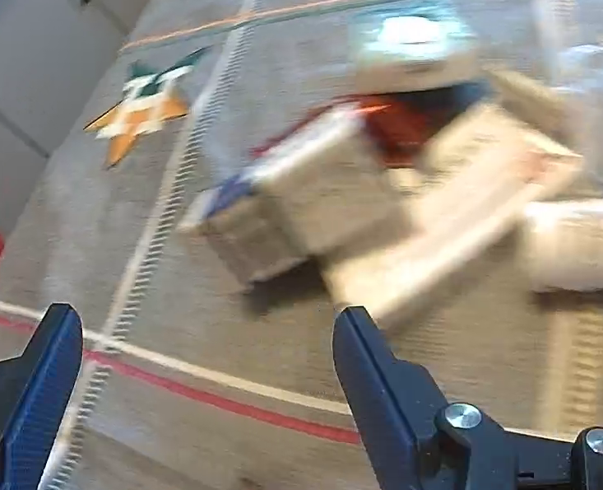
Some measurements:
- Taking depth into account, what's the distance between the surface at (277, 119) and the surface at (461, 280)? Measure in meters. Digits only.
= 0.138
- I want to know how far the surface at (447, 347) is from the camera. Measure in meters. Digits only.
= 0.175
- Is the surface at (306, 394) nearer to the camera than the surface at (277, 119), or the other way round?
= surface at (306, 394)
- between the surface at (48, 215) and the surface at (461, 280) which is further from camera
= surface at (48, 215)
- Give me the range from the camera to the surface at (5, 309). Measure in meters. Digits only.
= 0.285
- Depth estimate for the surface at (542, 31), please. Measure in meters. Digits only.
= 0.218
